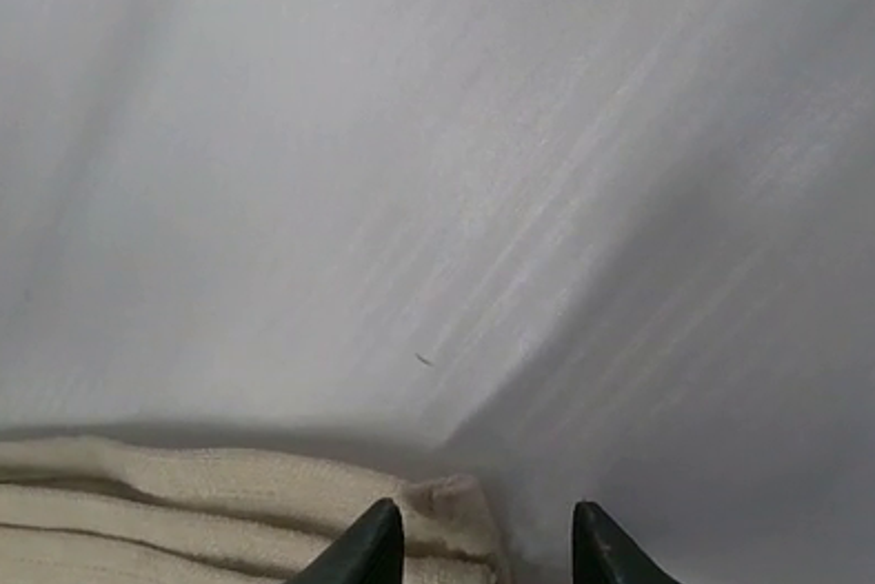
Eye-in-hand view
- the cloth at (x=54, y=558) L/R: Left
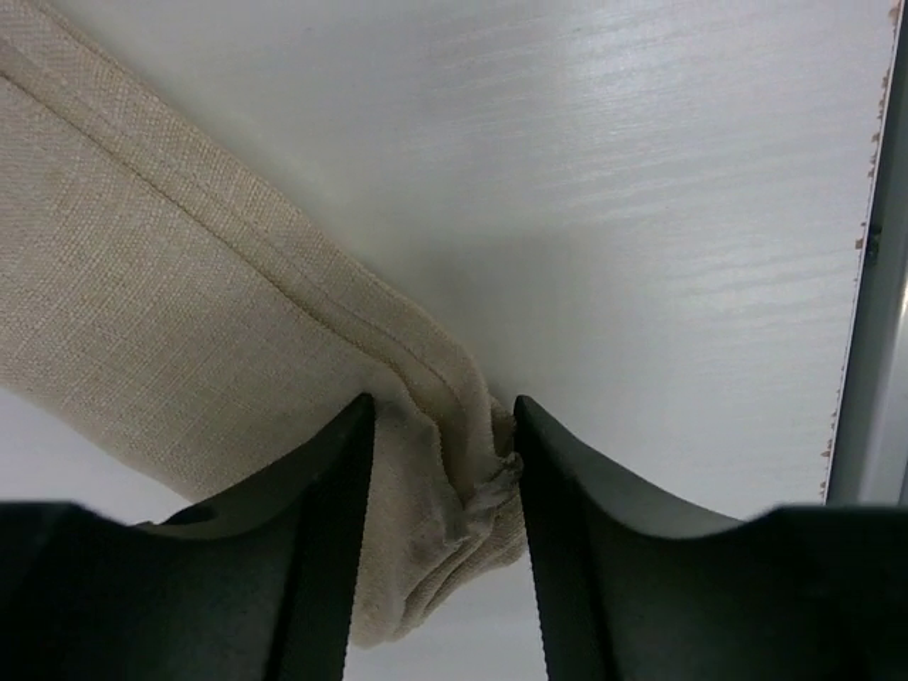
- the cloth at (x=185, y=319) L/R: Left
